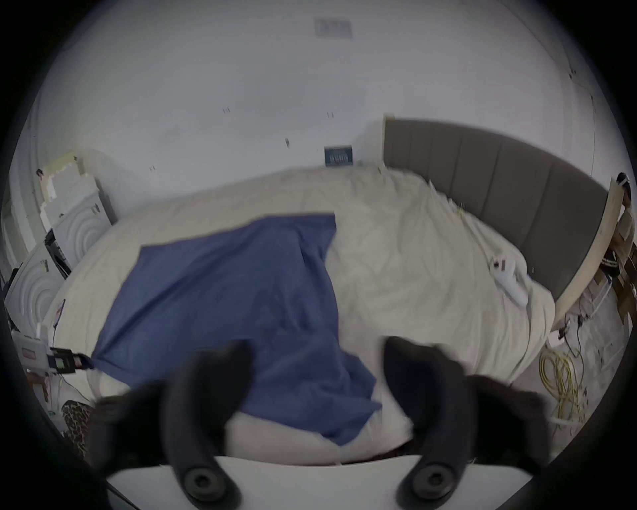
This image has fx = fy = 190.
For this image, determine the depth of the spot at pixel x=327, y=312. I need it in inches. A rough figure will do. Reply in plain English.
In camera coordinates, the spot at pixel x=327, y=312 has a depth of 11 inches.
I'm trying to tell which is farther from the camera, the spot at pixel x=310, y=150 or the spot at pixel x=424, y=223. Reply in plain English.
Between the spot at pixel x=310, y=150 and the spot at pixel x=424, y=223, the greater distance from the camera belongs to the spot at pixel x=310, y=150.
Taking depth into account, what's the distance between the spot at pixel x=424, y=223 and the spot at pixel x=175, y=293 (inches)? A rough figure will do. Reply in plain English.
A string stretched from the spot at pixel x=424, y=223 to the spot at pixel x=175, y=293 would measure 25 inches.
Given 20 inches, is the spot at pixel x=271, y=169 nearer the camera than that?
nope
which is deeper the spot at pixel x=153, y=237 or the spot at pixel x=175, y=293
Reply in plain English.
Comparing the spot at pixel x=153, y=237 with the spot at pixel x=175, y=293, the object at greater depth is the spot at pixel x=153, y=237.
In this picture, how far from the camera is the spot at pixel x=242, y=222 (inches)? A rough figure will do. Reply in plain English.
The range from the camera to the spot at pixel x=242, y=222 is 22 inches.
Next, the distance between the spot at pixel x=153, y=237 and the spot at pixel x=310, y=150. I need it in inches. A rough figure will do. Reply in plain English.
The distance of the spot at pixel x=153, y=237 from the spot at pixel x=310, y=150 is about 38 inches.
